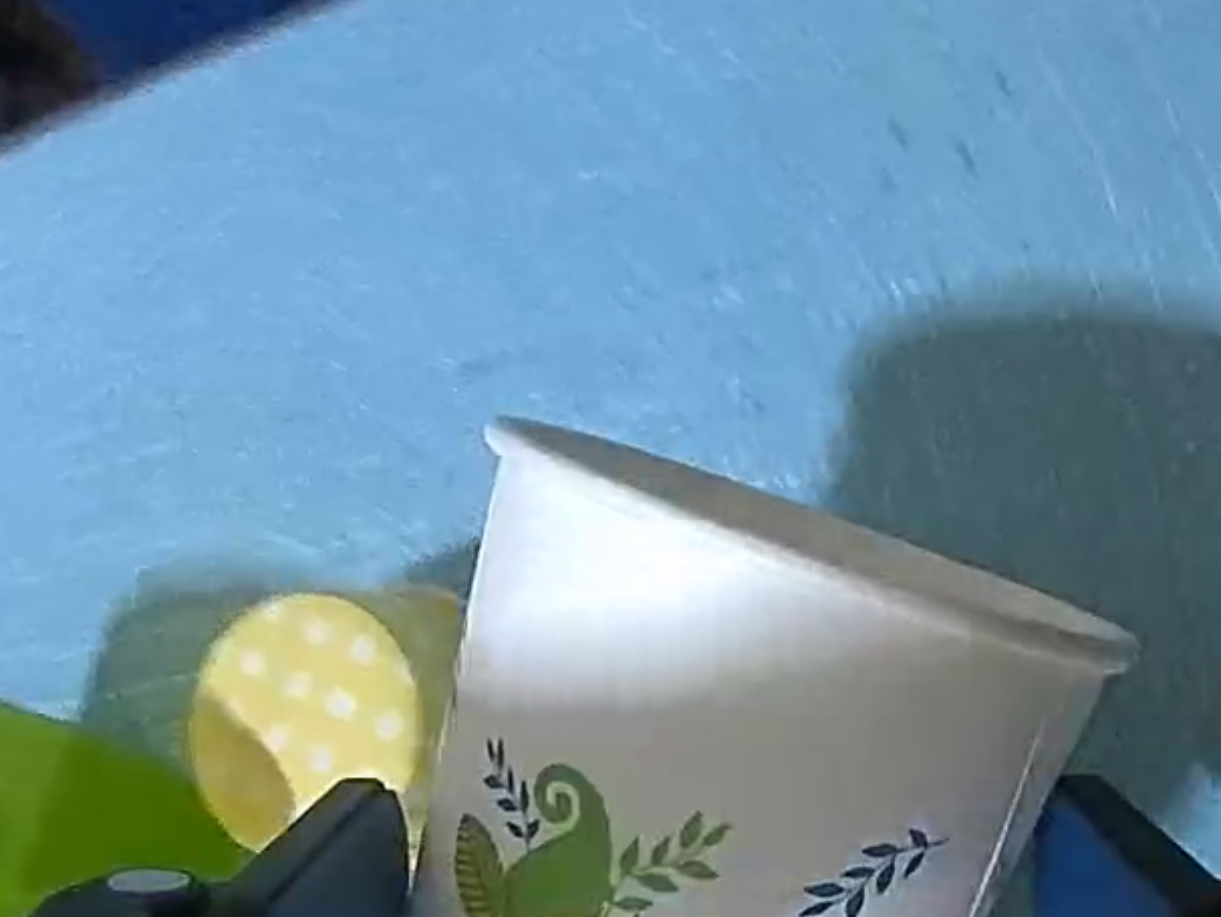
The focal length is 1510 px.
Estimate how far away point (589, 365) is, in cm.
23.2
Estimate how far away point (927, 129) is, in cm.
22.6
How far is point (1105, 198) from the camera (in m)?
0.215
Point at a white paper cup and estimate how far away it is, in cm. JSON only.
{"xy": [754, 750], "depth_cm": 11.8}
